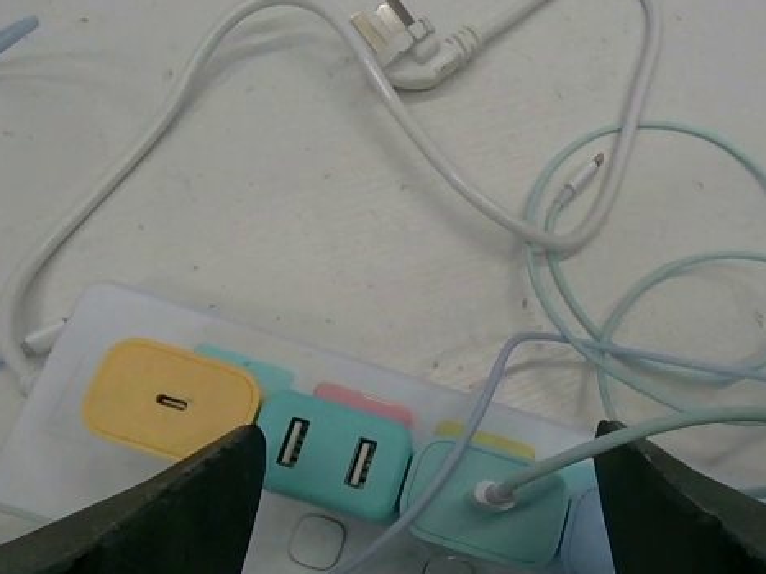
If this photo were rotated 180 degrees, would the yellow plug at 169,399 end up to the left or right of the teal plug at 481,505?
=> right
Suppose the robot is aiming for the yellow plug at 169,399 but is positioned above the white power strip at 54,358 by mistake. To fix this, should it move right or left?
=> right
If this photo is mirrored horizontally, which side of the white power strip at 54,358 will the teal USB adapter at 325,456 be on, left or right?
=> left
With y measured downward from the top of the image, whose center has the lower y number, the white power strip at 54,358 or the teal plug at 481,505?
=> the white power strip
